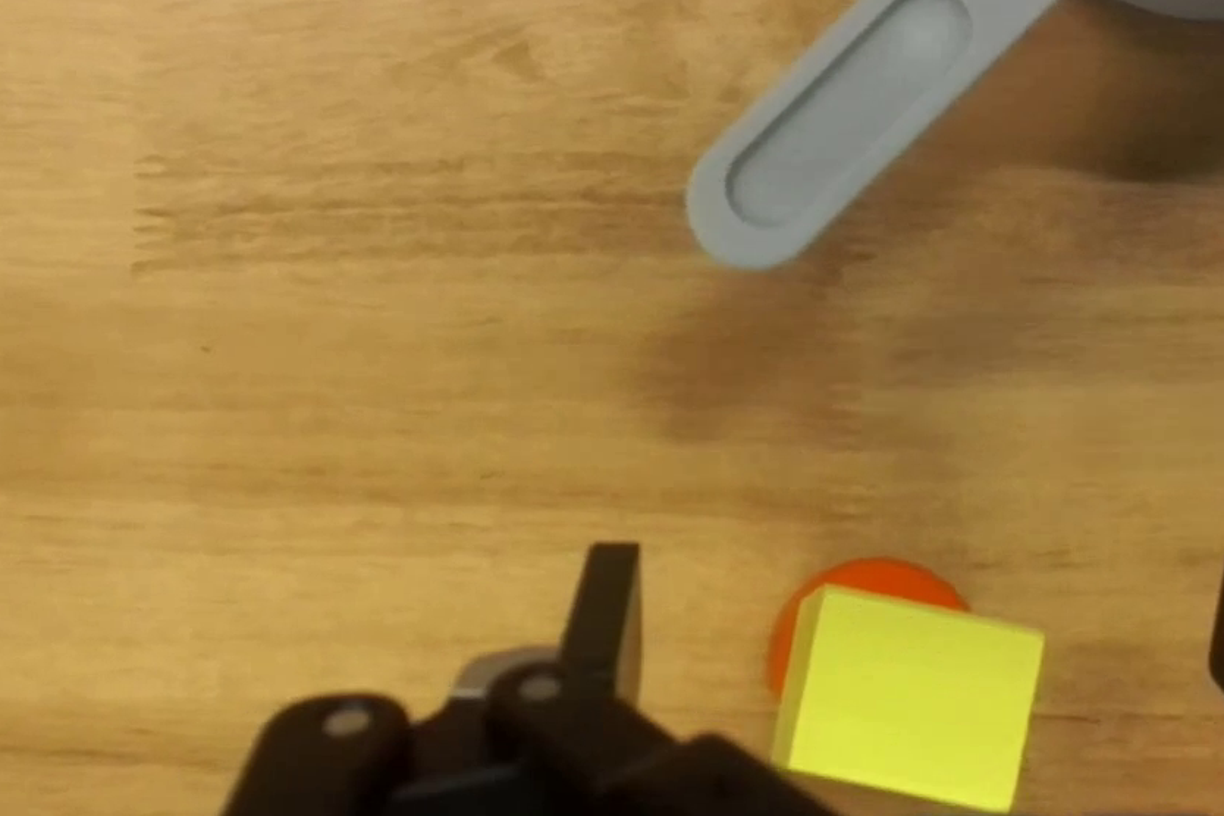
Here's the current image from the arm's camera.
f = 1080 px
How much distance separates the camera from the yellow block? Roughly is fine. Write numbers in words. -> Six inches
